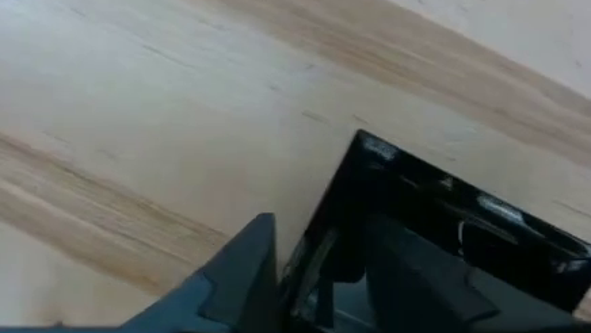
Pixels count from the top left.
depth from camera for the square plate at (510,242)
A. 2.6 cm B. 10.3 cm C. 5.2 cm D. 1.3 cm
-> B.
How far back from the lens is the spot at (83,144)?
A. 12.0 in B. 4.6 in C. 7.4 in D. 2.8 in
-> B.
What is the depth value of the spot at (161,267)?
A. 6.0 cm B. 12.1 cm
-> B.
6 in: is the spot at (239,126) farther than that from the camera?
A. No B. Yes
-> A.
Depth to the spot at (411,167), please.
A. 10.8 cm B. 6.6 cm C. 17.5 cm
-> A.
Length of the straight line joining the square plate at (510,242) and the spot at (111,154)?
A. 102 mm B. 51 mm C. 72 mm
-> A.
